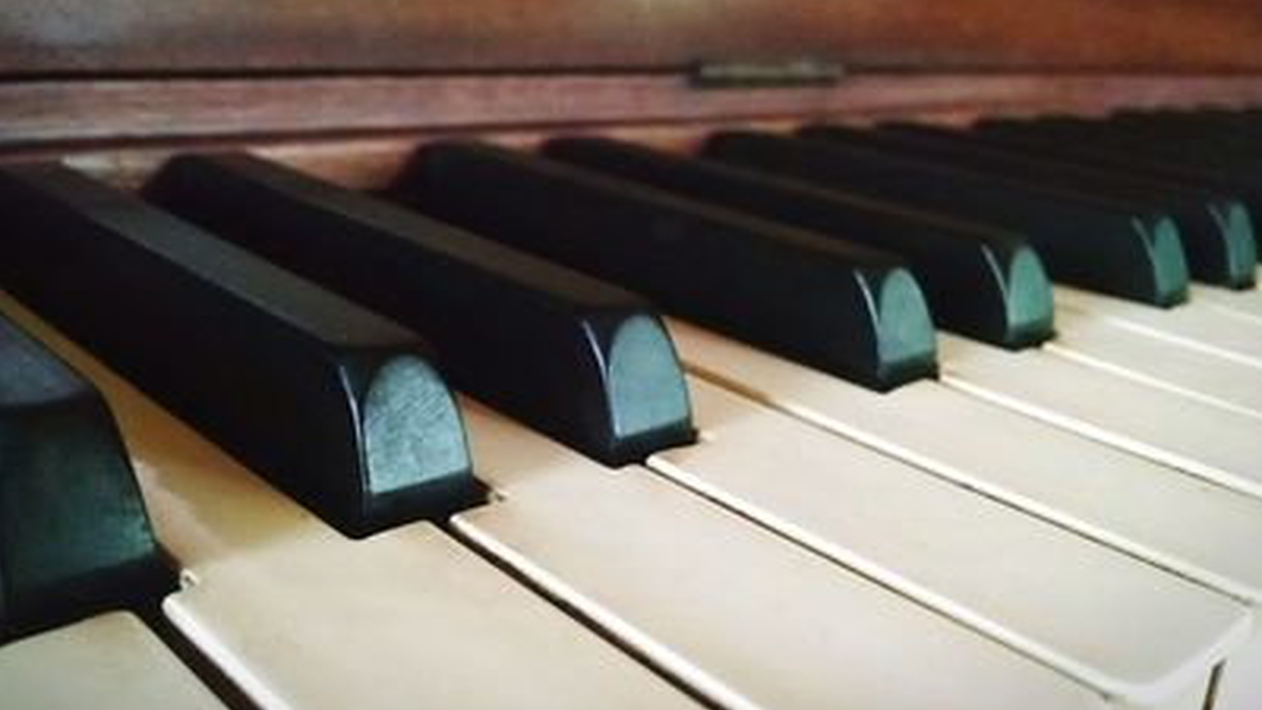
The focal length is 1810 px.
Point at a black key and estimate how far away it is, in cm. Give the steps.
Pixel: (459, 301)
Edge pixels: (175, 162), (686, 414)
Apparent size = sqrt((686 - 175)^2 + (414 - 162)^2) = 570 px
Physical size ≈ 6.5 cm
Distance = focal length * physical size / apparent size = 1810 * 6.5 / 570 = 20.6 cm
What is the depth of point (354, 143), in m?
0.265
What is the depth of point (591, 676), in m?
0.152
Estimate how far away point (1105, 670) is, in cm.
15.8
